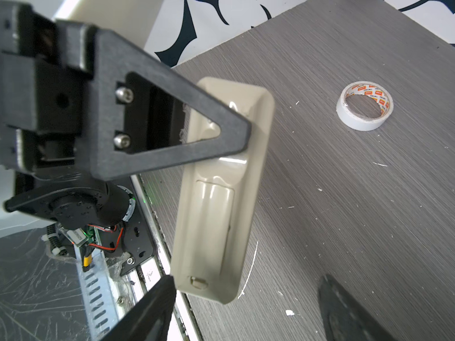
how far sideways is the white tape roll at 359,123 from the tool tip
Right: 20.8 cm
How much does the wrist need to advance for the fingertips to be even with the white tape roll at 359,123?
~28.7 cm
